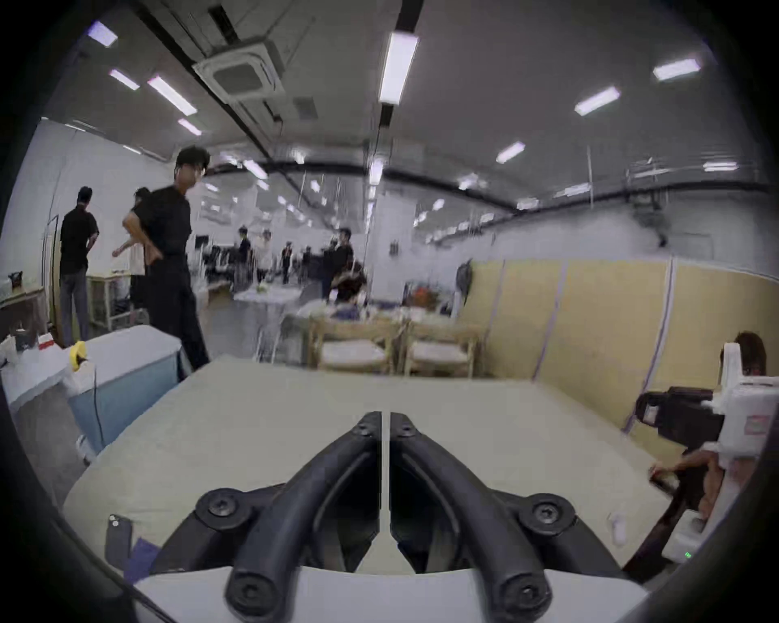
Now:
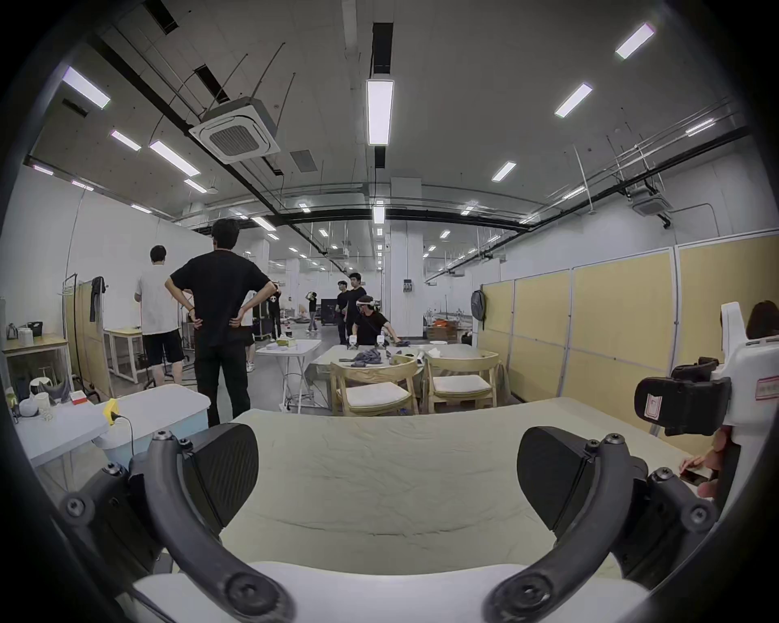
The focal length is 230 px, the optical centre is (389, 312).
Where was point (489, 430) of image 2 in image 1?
[466, 401]
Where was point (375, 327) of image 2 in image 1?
[356, 287]
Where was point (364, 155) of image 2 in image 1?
[370, 110]
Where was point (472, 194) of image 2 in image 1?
[473, 170]
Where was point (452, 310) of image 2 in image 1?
[433, 281]
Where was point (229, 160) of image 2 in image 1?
[229, 99]
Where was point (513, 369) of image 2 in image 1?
[491, 346]
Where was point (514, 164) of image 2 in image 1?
[522, 148]
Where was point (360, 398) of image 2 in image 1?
[336, 353]
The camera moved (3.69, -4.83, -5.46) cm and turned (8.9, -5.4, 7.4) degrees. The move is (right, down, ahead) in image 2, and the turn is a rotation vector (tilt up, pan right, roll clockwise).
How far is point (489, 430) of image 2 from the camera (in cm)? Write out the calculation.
Match in image 1: (466, 401)
Lens distortion: too large to triangulate
Depth by eye: about 94.0 cm
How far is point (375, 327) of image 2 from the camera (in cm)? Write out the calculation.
Match in image 1: (356, 287)
Lens distortion: small
Without the rotation = (356, 287) rotated by (-8.9, 5.4, -7.4) degrees = (377, 326)
Shift in x = 377 - 375 = 2 px, too small to triangulate
Depth by eye: about 352.7 cm
